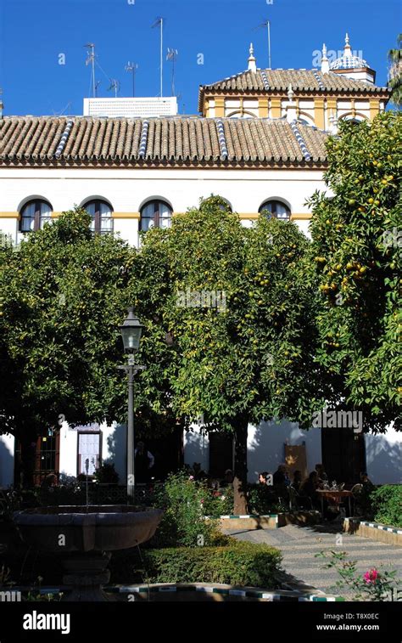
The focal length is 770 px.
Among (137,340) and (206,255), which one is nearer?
(137,340)

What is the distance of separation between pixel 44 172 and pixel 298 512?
46.2 ft

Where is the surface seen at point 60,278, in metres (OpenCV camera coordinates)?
(-3.49, -1.08, 19.03)

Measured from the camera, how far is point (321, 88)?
40.7m

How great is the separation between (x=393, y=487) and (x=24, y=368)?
902 centimetres

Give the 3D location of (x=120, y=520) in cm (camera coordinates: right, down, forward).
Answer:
(-85, 209, 806)

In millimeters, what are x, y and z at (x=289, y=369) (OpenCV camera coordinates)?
(1854, 1011, 16016)

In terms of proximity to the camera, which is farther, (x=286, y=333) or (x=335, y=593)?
(x=286, y=333)

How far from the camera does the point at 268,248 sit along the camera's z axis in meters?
16.6

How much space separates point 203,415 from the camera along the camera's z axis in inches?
708

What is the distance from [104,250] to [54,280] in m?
1.46

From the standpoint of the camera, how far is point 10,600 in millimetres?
7531

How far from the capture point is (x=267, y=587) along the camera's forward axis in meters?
10.2

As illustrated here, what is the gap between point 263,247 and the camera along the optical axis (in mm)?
16531

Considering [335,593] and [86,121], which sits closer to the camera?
[335,593]

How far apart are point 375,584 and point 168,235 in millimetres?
14382

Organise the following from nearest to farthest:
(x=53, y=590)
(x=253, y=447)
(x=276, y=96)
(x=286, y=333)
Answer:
(x=53, y=590) → (x=286, y=333) → (x=253, y=447) → (x=276, y=96)

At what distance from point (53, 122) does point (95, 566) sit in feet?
74.9

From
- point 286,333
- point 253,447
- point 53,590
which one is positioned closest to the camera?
point 53,590

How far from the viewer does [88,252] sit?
19.2 m

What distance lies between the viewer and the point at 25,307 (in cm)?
1769

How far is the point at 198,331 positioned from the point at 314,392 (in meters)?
2.92

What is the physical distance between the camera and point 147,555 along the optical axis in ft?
35.2
